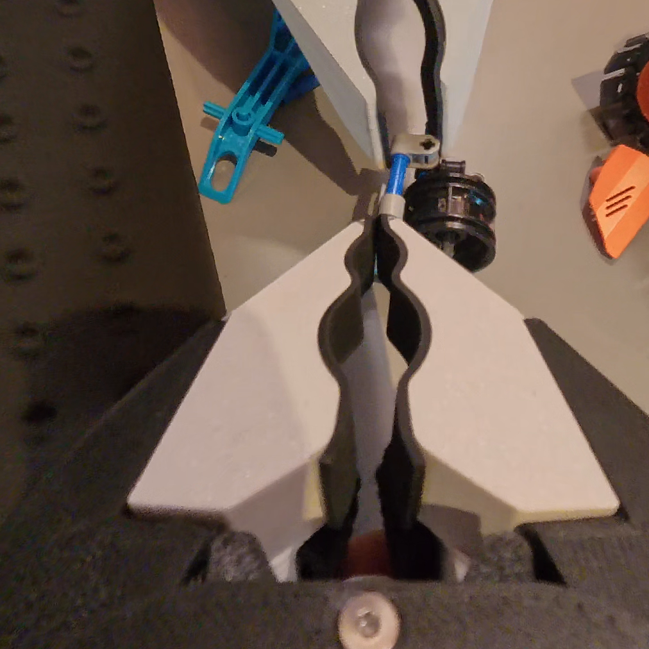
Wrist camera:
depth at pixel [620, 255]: 7.4 in
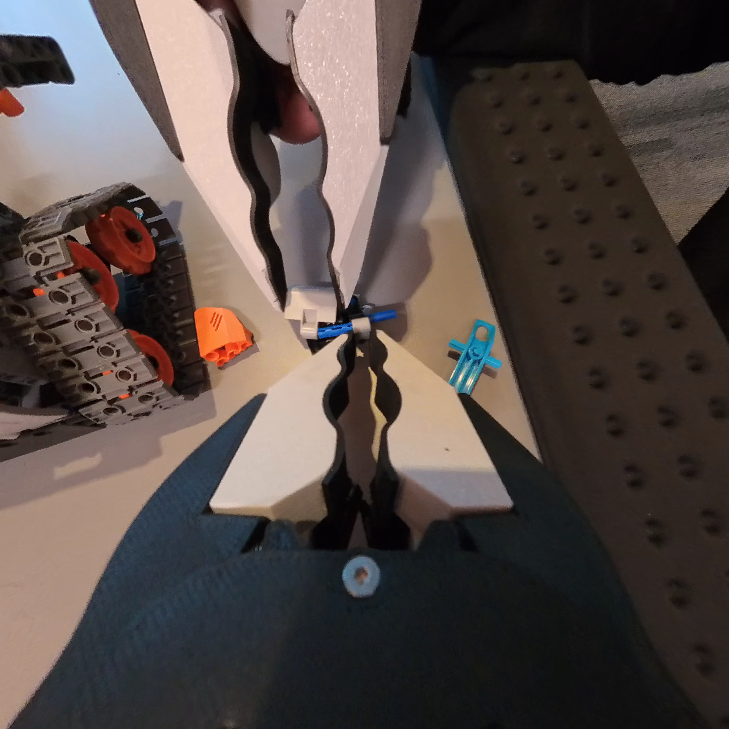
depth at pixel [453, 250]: 7.4 in
